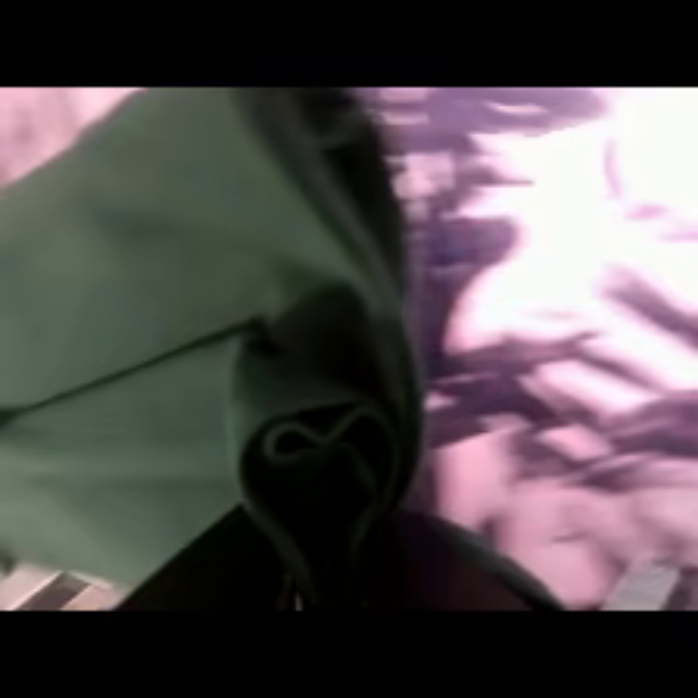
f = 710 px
Out of the point at column 540, row 472 and the point at column 431, row 160, the one further from the camera is the point at column 540, row 472.
Relative to the camera, the point at column 534, row 422 sits at a depth of 6.2 inches.
The picture puts the point at column 506, row 447 at a depth of 6.6 inches.
Looking through the camera, the point at column 487, row 397 is about 6.4 inches away.
